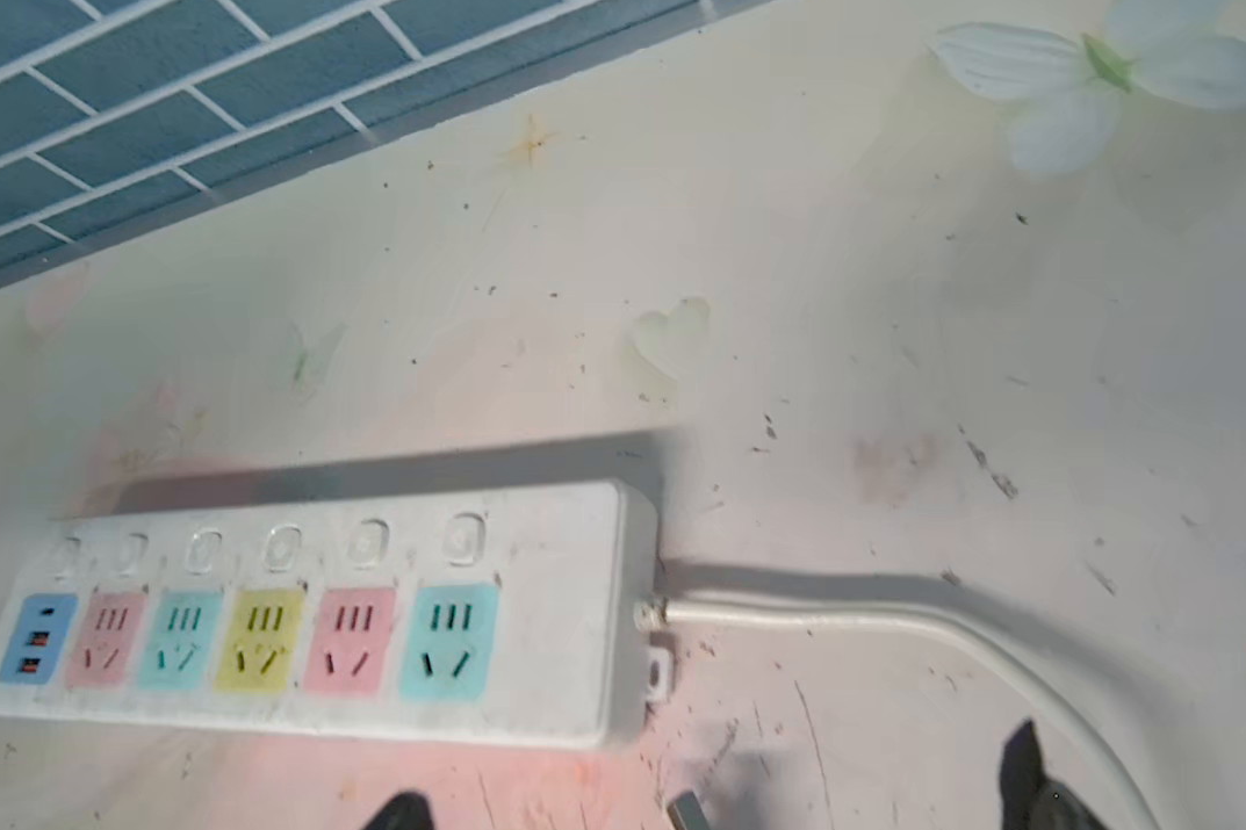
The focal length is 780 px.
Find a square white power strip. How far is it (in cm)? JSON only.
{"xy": [436, 619], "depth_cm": 26.8}
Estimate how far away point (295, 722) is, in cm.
27.4
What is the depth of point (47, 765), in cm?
35.3
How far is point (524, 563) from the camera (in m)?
0.26
